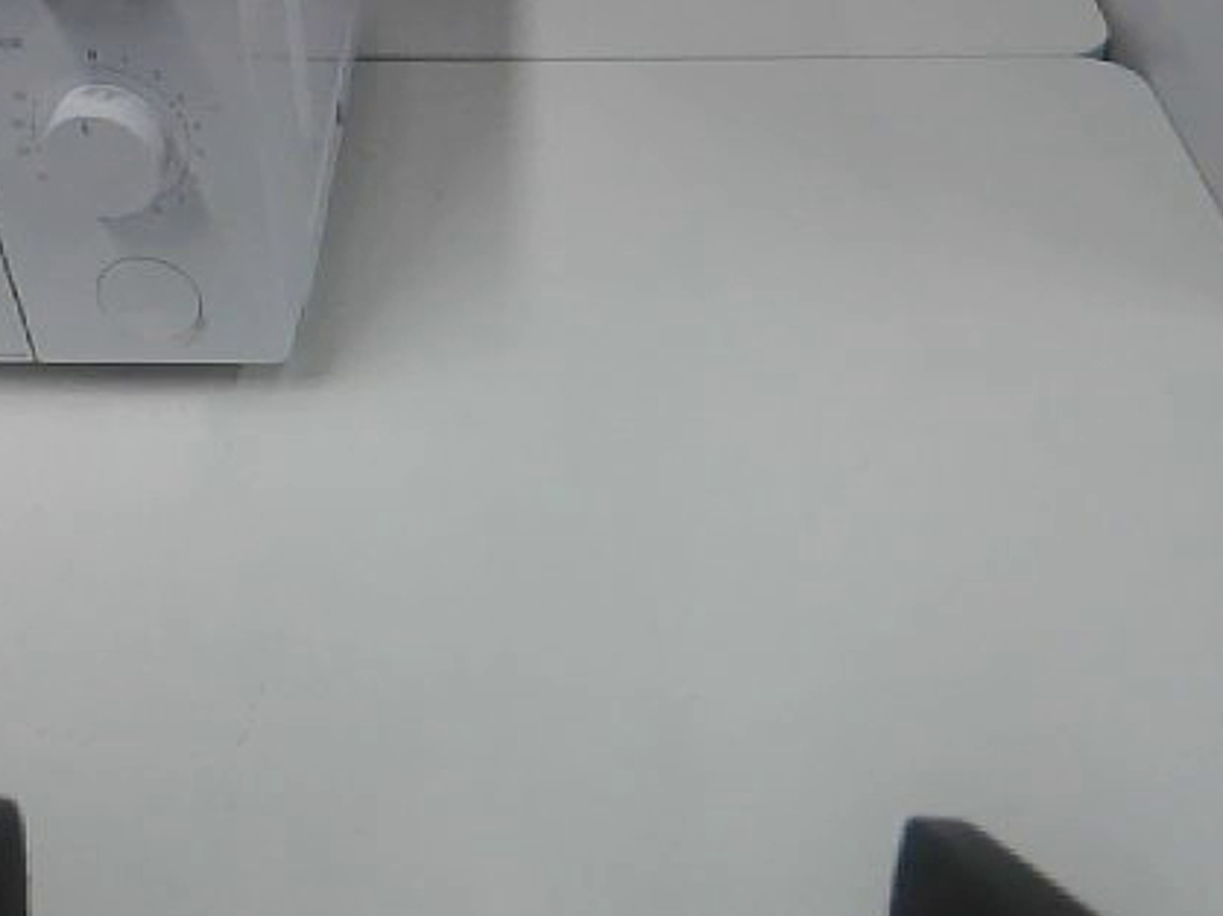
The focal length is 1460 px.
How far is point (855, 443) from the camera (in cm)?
49.6
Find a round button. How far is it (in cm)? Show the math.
Location: (150, 297)
Edges: (100, 301), (200, 301)
Span in pixels = 200 − 100 = 100 px
Real span ≈ 3.4 cm
Distance from the camera = focal length × real span / span in pixels = 1460 × 3.4 / 100 = 49.6 cm
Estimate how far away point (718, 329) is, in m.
0.54
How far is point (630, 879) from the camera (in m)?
0.38
